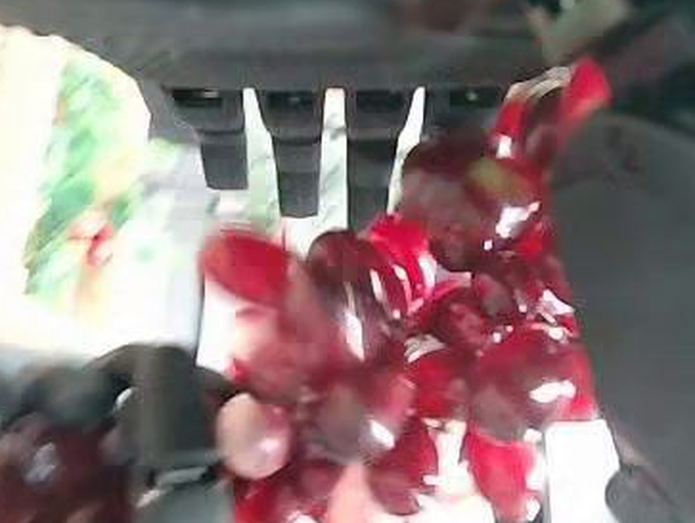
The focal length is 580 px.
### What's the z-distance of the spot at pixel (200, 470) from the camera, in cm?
around 14.7 cm

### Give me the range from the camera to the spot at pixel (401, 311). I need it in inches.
around 5.9 in

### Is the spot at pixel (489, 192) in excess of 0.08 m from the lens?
yes

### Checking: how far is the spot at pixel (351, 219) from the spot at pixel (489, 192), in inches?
around 1.7 in

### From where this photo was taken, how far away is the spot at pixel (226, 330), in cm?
around 16.2 cm

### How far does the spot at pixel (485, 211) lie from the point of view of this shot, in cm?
around 13.5 cm

